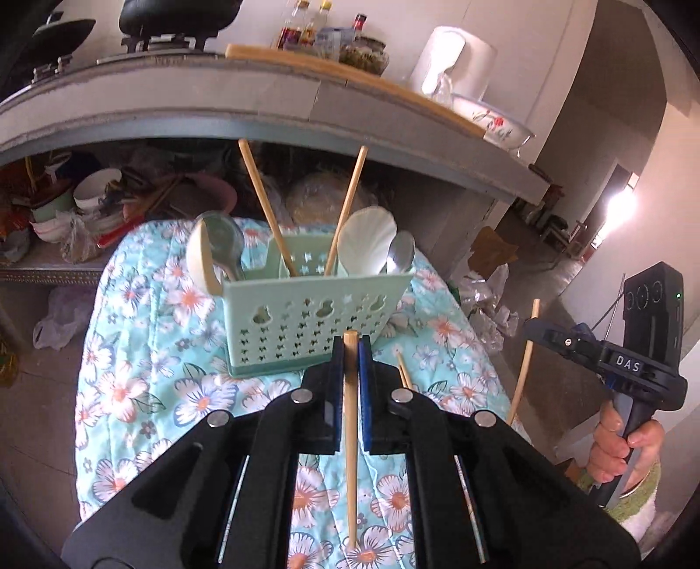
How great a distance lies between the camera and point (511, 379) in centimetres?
109.9

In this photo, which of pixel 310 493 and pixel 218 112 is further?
pixel 218 112

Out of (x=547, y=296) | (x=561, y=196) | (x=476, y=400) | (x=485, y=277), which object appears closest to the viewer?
(x=476, y=400)

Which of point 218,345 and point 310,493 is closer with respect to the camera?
point 310,493

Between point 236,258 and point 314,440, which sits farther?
point 236,258

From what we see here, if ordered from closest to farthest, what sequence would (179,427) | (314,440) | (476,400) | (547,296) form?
1. (314,440)
2. (179,427)
3. (476,400)
4. (547,296)

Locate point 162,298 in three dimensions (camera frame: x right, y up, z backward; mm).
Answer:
(-243, -26, -284)

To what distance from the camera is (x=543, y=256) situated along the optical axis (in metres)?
2.839

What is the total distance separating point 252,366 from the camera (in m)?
0.265

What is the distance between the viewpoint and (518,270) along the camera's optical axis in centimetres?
219.9

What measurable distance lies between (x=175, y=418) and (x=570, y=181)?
16.483 feet

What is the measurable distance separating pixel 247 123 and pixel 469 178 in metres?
0.429

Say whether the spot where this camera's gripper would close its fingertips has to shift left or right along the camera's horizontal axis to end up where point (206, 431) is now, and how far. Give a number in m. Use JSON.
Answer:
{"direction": "left", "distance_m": 0.041}

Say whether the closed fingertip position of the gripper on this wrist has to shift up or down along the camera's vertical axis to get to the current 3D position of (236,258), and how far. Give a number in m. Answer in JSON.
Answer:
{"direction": "up", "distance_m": 0.052}

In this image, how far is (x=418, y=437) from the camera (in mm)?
61

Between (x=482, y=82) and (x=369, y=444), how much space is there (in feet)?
2.959

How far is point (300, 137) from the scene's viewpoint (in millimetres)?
345

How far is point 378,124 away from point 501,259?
1081 millimetres

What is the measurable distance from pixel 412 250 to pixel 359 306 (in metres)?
0.077

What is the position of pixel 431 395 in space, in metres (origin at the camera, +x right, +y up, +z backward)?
(0.106, -0.156, -0.324)

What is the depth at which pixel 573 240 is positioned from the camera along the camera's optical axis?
2.777 metres

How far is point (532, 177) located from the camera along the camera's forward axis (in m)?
0.495

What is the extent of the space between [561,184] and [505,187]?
174.00 inches

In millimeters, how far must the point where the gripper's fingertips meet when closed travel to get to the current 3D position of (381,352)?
230

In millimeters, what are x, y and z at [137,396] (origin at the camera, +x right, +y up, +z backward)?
(-220, -122, -190)

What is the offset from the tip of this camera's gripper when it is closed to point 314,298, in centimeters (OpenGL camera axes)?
(-3.2, 1.7, -10.0)

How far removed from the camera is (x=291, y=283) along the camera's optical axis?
207 millimetres
